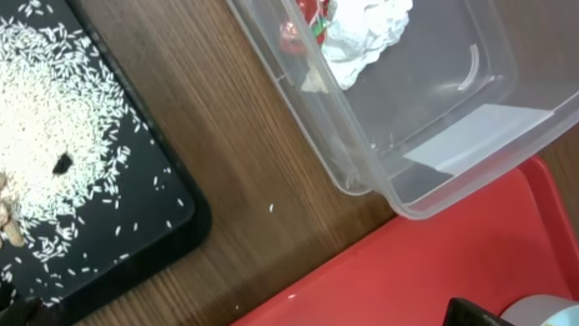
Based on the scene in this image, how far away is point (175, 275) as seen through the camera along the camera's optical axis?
1.045ft

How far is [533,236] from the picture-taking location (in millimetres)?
411

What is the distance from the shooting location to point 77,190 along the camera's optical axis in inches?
11.29

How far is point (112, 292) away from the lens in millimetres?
299

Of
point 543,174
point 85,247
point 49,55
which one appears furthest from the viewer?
point 543,174

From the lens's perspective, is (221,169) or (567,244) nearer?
(221,169)

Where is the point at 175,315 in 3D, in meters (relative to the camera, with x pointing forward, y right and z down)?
(0.323, -0.095, 0.126)

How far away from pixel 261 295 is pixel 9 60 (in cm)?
26.3

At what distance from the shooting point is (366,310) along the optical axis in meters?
0.37

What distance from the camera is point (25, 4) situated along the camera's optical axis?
264 mm

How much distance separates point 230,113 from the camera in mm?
314

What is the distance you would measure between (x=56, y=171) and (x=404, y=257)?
300 mm

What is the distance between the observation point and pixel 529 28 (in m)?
0.33

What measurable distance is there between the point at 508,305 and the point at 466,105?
0.679 ft

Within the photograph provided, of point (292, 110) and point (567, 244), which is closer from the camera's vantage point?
point (292, 110)

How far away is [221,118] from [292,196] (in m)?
0.09

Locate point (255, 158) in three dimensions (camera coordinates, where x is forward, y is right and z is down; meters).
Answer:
(0.324, -0.028, -0.004)

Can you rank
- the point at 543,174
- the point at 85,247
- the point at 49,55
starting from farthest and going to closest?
the point at 543,174 → the point at 85,247 → the point at 49,55

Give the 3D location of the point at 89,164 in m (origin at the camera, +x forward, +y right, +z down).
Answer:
(0.287, -0.149, 0.001)

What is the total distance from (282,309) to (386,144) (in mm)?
166

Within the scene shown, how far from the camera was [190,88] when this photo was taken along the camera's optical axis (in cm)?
30.3

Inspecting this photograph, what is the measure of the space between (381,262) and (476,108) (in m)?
0.15

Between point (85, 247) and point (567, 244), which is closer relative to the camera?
point (85, 247)
